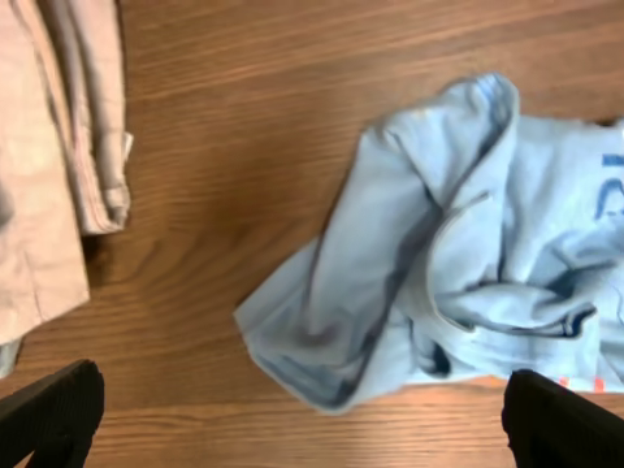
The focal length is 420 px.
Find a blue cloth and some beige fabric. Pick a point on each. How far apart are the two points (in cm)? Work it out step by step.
Blue cloth: at (514, 254), depth ≈ 23.5 cm
Beige fabric: at (20, 109), depth ≈ 21.9 cm
Difference in the image plane ≈ 27.6 cm
Depth difference = 23.5 − 21.9 = 1.6 cm
Total distance = √(difference in the image plane² + depth difference²) = √(27.6² + 1.6²) = 27.6 cm
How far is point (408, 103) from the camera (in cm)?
25.2
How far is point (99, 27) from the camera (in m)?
0.248
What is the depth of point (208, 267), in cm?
28.3
